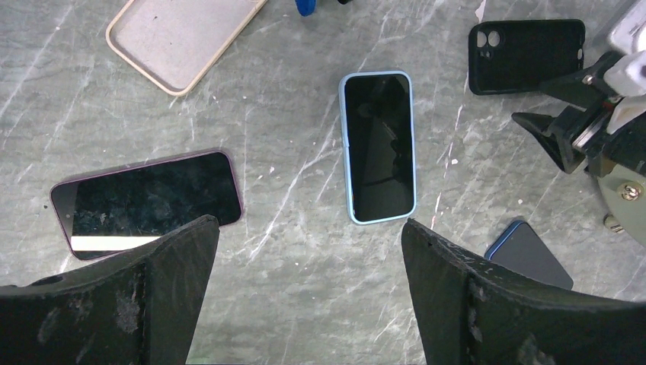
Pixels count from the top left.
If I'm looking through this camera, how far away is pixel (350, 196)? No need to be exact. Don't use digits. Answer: thirteen inches
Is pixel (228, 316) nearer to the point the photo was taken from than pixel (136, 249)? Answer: no
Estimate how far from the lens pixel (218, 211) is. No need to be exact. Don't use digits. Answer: twelve inches
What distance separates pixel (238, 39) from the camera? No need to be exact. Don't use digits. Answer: twelve inches
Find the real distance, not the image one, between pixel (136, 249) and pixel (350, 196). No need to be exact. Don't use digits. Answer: ten inches
